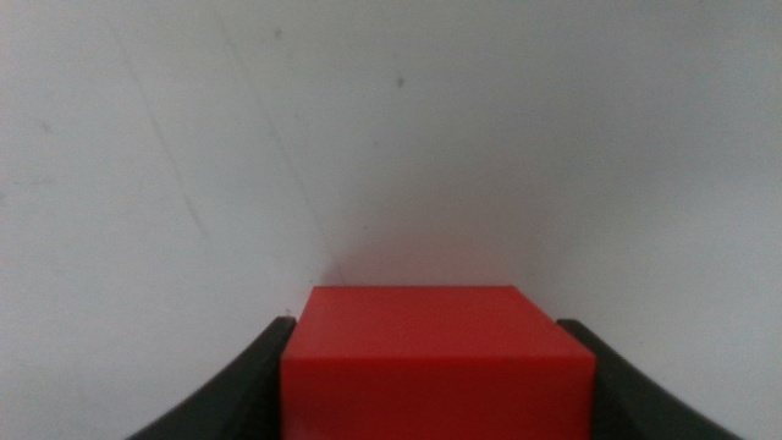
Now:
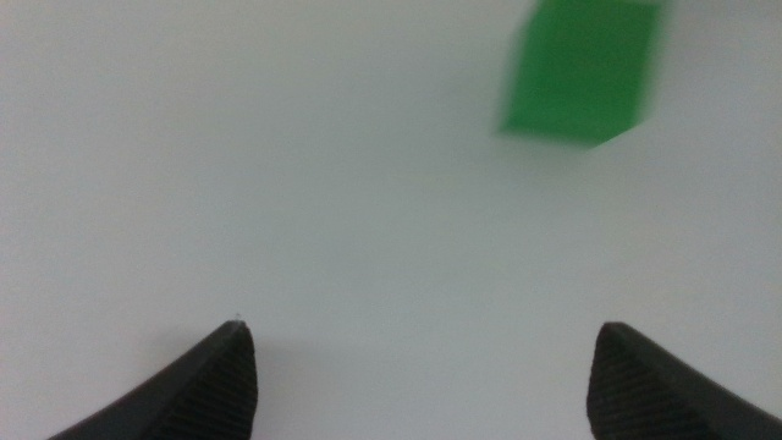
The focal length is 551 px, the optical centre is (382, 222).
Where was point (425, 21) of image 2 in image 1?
out of view
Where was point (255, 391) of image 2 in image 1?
on the gripper
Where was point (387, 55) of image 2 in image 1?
out of view
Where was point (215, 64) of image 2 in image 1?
out of view
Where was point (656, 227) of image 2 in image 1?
out of view
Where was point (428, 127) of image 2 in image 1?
out of view
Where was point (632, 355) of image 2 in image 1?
on the gripper
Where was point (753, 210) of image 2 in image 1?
out of view
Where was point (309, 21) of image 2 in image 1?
out of view
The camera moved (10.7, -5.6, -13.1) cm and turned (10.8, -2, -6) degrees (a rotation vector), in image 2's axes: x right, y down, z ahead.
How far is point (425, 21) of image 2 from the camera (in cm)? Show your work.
Same point in image 1: out of view, so can't triangulate
Estimated depth ≈ 27.5 cm
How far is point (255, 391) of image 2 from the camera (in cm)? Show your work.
Same point in image 1: it moves with the camera, so can't triangulate
Estimated depth ≈ 12.3 cm
